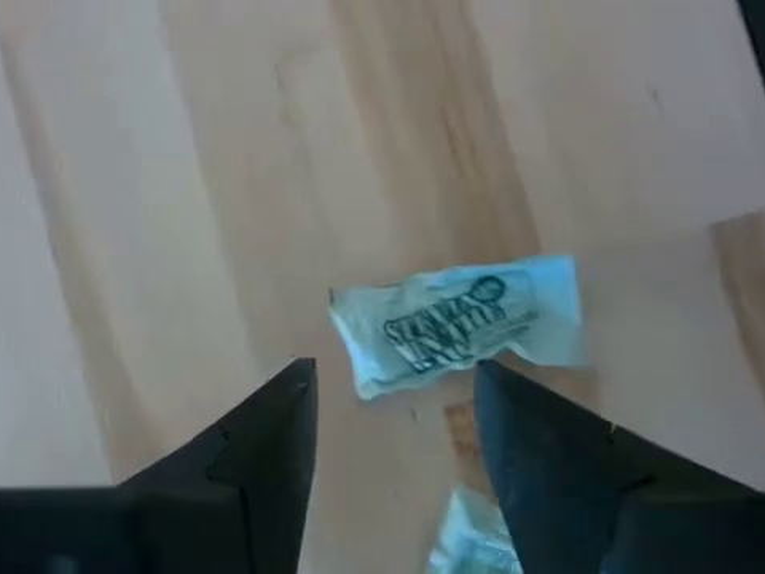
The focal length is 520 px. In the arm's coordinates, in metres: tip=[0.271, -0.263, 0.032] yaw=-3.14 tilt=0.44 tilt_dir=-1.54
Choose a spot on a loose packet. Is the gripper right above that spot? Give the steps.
Loose packet: at (462, 324)
Where the gripper would land: (393, 376)
Offset right in the picture ≈ 0.016 m
Offset up in the picture ≈ 0.013 m
Picture right, in the arm's axes = (cos(yaw), sin(yaw)) = (cos(-3.14), sin(-3.14)) = (-1.000, -0.002)
Picture up, in the arm's axes = (-sin(yaw), cos(yaw)) = (0.002, -1.000)
Move = offset right × picture right + offset up × picture up = 0.016 × (-1.000, -0.002) + 0.013 × (0.002, -1.000) = (-0.016, -0.013) m
Goal = tip + move = (0.271, -0.263) + (-0.016, -0.013) = (0.255, -0.276) m
Distance to move = √((-0.016)² + (-0.013)²) = 0.021 m
Lined up (within 0.02 m)? 0.021 ≥ 0.02, so no
